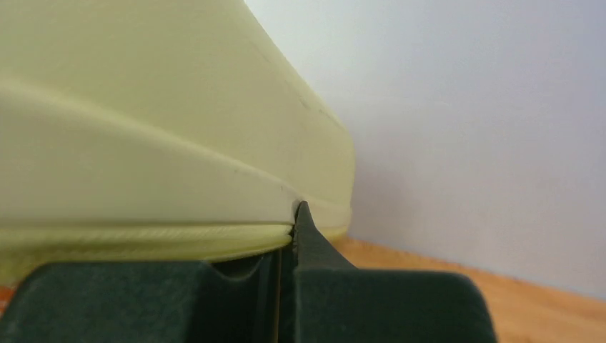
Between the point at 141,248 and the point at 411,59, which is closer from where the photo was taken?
the point at 141,248

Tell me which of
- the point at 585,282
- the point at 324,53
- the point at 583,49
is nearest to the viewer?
the point at 583,49

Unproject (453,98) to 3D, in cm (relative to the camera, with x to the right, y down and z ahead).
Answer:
(16.2, -7.5, 32.2)

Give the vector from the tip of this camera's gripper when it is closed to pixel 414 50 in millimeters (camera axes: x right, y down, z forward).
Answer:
(123, -141, 162)

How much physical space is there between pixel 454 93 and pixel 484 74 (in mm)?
32

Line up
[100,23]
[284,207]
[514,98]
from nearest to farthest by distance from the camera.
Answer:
[100,23] < [284,207] < [514,98]

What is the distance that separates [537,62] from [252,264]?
0.327m

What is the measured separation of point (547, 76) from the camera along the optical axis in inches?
11.03

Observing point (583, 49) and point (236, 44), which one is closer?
point (236, 44)

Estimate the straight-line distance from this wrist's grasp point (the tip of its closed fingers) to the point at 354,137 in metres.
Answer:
0.266

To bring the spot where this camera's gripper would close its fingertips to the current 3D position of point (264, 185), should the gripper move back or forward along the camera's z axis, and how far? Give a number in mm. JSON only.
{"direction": "back", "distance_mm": 38}

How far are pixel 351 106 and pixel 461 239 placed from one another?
241 mm

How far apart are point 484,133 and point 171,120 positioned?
13.54 inches

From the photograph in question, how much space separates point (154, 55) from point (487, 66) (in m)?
0.317

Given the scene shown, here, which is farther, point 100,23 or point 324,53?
point 324,53

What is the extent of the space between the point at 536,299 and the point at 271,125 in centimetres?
44.7

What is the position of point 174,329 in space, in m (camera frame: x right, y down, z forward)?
(-0.012, 0.016, 0.030)

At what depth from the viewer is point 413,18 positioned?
29.6 centimetres

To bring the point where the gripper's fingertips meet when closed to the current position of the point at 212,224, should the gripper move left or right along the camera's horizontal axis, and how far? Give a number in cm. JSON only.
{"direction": "left", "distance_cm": 1.9}

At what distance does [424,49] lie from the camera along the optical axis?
30.7 cm

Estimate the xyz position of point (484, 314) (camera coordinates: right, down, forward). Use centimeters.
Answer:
(1.9, 1.5, 3.1)

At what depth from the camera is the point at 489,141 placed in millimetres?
333

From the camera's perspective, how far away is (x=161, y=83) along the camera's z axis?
2.91 inches

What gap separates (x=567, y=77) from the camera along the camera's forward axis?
275mm

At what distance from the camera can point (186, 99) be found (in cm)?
8.1

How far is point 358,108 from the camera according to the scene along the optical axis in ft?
1.218

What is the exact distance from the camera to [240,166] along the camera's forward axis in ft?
0.327
